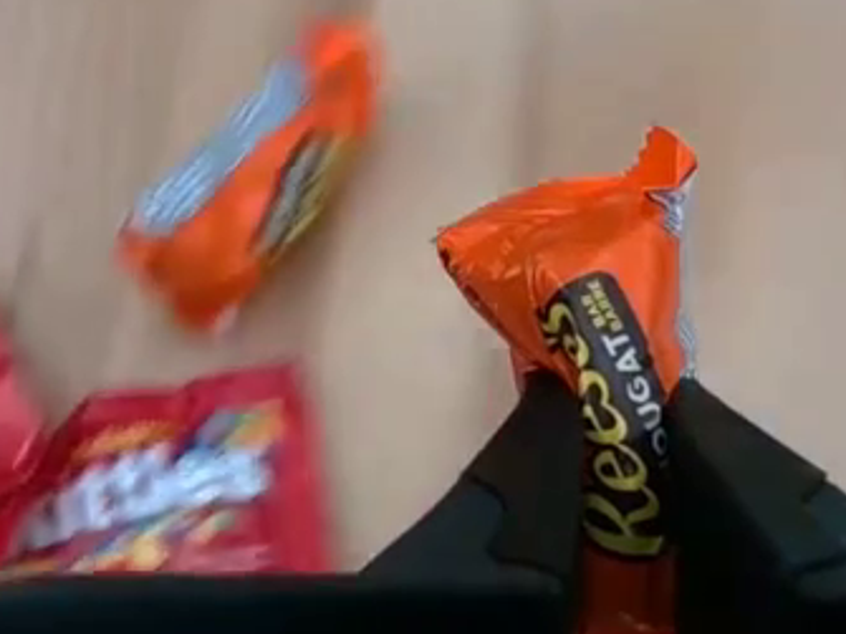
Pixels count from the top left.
**Is it left or right that the orange-wrapped candy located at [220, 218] needs to move in order to be horizontally centred in the image?**
right

**Is the gripper opening of 1 cm wide enough to fit around the orange-wrapped candy? (Y/N)**
N

